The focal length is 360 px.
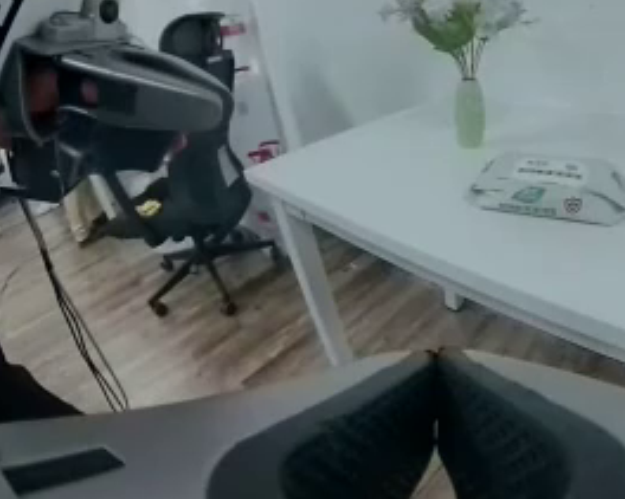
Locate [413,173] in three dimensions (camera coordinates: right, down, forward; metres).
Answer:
(0.174, -0.132, 0.611)

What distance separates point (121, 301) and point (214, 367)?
934 mm

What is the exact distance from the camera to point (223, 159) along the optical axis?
1700 millimetres

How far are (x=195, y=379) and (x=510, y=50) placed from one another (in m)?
1.66

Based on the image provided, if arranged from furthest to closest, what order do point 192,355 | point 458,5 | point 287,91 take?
point 287,91 → point 192,355 → point 458,5

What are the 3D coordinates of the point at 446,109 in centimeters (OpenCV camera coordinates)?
(35.9, -38.6, 89.7)

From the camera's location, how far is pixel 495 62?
0.79 metres

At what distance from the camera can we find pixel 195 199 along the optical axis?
1.61 meters

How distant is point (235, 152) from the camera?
199.7 cm

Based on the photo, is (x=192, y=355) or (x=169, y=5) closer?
(x=192, y=355)

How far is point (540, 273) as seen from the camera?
33.4 centimetres

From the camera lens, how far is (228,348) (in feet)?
5.38

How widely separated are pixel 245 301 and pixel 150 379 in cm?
55.4

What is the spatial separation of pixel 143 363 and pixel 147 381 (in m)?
0.13

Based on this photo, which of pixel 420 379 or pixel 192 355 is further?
pixel 192 355

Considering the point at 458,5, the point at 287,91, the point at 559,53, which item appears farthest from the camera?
the point at 287,91

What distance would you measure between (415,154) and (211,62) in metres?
1.14

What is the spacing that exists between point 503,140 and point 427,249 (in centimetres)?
39.3

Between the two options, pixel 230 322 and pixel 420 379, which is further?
pixel 230 322

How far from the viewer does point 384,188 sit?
59.0cm

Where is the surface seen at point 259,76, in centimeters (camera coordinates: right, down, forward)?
(-34.9, -96.3, 197.0)

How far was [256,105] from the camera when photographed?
2.01 metres

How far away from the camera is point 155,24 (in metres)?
3.65
